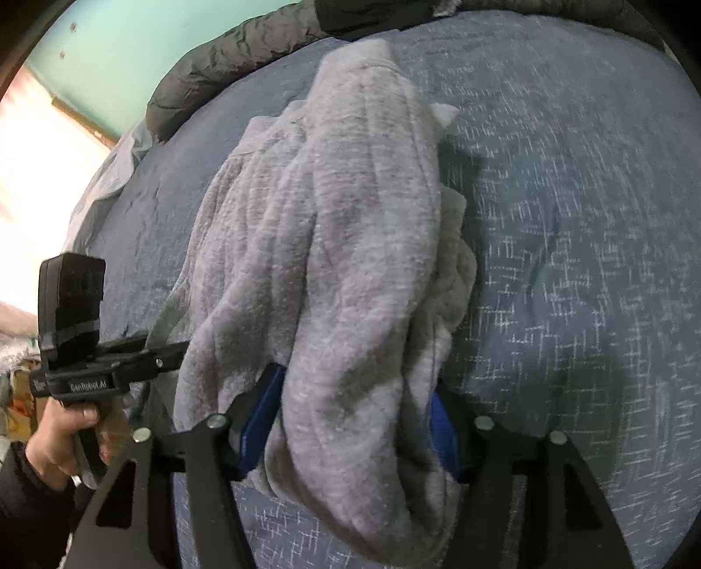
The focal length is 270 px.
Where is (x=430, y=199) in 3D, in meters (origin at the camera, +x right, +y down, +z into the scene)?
(0.030, -0.037, 0.093)

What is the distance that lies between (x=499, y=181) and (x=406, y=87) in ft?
0.28

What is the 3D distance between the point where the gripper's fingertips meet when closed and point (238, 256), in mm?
84

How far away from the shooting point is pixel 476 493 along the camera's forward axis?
0.05m

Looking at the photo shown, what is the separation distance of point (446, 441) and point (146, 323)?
0.34m

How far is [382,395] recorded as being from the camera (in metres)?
0.09

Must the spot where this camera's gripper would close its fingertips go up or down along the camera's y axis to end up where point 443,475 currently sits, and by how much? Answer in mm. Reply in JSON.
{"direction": "down", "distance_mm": 37}

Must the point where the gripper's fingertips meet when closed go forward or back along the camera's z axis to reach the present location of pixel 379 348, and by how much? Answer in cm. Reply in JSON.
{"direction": "back", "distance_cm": 4.1}

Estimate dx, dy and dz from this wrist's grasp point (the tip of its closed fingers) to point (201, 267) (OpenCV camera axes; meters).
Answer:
(-0.096, -0.056, 0.022)

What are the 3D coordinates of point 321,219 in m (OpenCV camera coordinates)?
(-0.011, -0.028, 0.094)

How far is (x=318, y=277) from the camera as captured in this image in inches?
3.83

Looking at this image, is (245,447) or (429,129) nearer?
(245,447)

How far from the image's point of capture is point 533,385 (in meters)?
0.10

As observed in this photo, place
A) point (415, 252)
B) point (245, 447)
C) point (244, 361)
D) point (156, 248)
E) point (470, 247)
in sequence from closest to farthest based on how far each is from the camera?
point (245, 447)
point (415, 252)
point (244, 361)
point (470, 247)
point (156, 248)

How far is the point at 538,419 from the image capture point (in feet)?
0.30

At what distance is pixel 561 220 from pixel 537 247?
2.8 cm

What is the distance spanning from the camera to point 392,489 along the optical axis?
0.08 meters

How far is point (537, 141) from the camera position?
0.458 ft

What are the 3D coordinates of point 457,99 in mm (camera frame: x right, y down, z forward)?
(98, -185, 187)

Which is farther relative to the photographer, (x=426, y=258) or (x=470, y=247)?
(x=470, y=247)

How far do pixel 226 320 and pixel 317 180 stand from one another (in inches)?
2.67

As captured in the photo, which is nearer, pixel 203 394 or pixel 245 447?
pixel 245 447

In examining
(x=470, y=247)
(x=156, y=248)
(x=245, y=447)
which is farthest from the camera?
(x=156, y=248)

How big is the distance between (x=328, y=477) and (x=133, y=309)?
361 mm

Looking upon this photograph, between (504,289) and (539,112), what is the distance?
0.582 ft

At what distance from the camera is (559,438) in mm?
55

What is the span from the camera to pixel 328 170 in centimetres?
9.3
